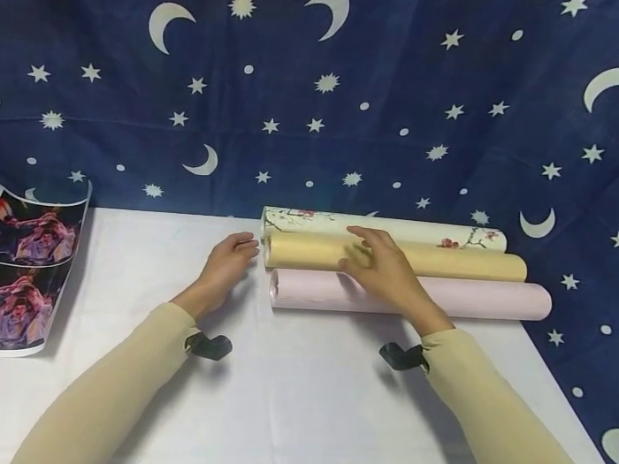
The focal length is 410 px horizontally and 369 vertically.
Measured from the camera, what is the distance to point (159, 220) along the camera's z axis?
72.4 centimetres

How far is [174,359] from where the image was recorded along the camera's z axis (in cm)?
44.7

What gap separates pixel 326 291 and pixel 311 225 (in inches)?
5.63

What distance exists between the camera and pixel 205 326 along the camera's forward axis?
59.9 centimetres

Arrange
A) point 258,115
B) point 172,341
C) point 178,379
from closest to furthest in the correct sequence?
point 172,341, point 178,379, point 258,115

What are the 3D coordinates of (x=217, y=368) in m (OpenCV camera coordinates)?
(-0.124, 0.207, 0.553)

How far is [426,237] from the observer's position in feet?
2.627

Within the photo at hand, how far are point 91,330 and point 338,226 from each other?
1.410ft

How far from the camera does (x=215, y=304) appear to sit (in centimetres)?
51.1

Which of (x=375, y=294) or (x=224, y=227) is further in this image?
(x=224, y=227)

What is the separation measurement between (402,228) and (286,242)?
9.59 inches

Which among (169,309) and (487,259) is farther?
(487,259)

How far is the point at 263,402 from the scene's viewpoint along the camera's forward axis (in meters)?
0.543

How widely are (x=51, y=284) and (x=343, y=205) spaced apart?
20.94 inches

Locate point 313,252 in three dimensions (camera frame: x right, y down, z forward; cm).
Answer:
(0.5, 3.6, 67.3)

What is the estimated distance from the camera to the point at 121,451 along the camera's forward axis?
18.05 inches

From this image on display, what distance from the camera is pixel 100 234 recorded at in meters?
0.659

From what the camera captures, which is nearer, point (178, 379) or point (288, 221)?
point (178, 379)

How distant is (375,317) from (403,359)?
12.1 cm

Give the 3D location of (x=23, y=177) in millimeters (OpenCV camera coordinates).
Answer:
(-477, -102, 615)

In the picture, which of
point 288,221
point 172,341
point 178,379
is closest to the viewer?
point 172,341

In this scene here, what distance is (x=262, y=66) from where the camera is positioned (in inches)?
23.29

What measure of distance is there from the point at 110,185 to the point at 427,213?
0.593 meters
